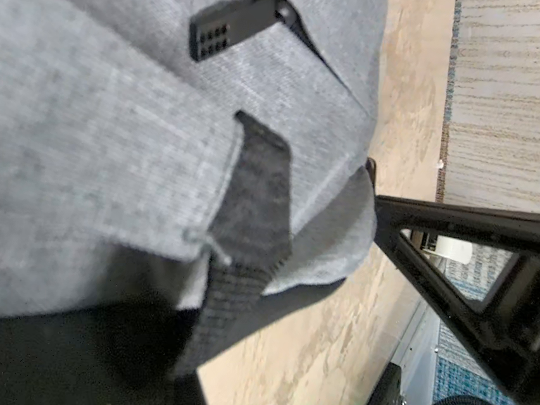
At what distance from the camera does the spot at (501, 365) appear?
around 215 millimetres
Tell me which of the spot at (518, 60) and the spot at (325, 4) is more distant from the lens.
the spot at (518, 60)
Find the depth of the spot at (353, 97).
around 184 millimetres
